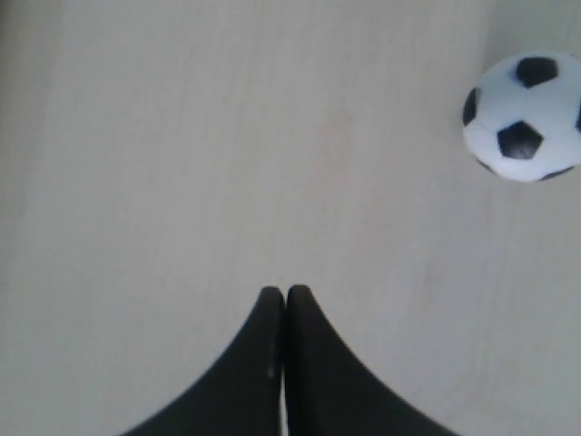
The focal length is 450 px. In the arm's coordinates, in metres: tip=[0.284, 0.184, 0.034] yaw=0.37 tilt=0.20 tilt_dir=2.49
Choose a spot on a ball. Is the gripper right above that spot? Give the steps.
Ball: pixel (523, 117)
Spot straight below the gripper: (297, 269)
Offset right in the image ≈ 0.057 m
Offset up in the image ≈ 0.054 m
Image right, in the arm's axes = (cos(yaw), sin(yaw)) = (cos(0.37), sin(0.37)) = (0.932, 0.362)
Image up, in the arm's axes = (-sin(yaw), cos(yaw)) = (-0.362, 0.932)
Move = offset right · image right + offset up · image up = 0.057 · (0.932, 0.362) + 0.054 · (-0.362, 0.932) = (0.034, 0.071) m
Target = tip + move = (0.284, 0.184) + (0.034, 0.071) = (0.318, 0.255) m
Length of the move = √(0.034² + 0.071²) = 0.079 m
Lined up (within 0.02 m)? 0.079 ≥ 0.02, so no
